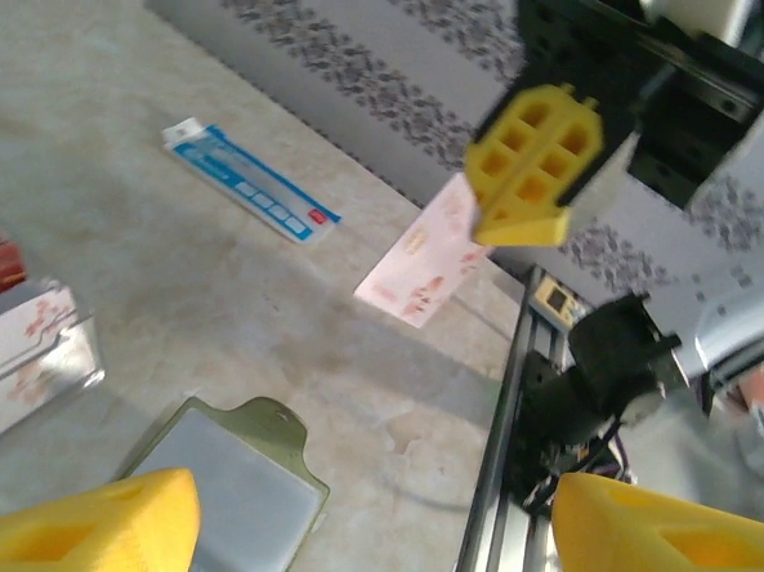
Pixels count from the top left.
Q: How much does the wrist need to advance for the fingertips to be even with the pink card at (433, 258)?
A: Roughly 4.7 inches ahead of the tips.
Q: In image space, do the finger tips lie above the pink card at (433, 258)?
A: No.
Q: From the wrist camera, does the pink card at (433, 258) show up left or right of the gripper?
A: Hmm, right.
